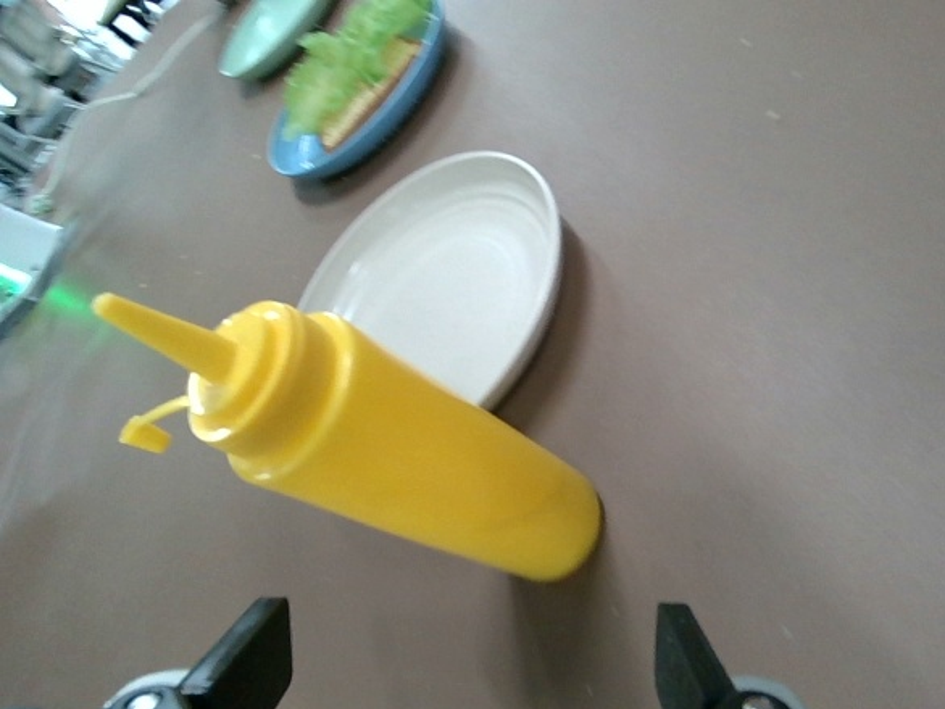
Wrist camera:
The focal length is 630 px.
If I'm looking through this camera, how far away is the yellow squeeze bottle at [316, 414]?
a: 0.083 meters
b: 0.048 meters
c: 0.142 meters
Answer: c
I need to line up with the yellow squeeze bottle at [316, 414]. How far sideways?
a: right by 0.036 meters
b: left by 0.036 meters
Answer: b
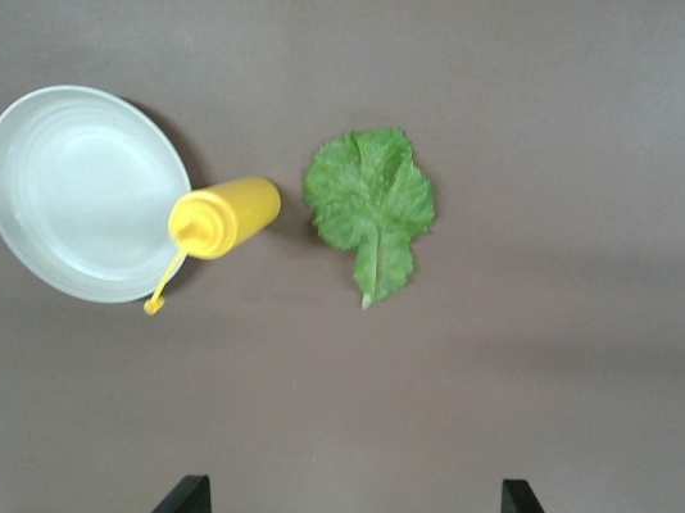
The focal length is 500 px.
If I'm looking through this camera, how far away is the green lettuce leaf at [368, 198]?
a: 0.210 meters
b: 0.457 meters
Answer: b
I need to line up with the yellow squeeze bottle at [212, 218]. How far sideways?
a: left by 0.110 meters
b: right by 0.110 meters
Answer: a
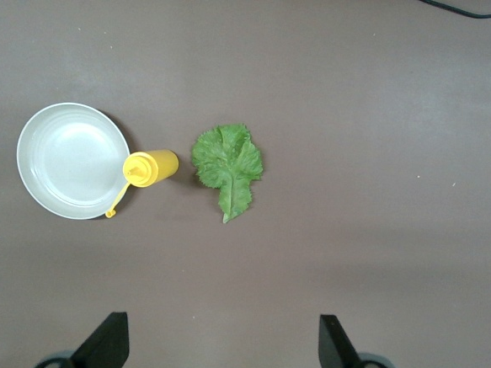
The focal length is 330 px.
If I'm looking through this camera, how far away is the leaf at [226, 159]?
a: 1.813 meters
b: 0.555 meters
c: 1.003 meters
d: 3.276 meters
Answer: b
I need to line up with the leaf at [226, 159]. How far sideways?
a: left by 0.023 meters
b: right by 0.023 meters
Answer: a
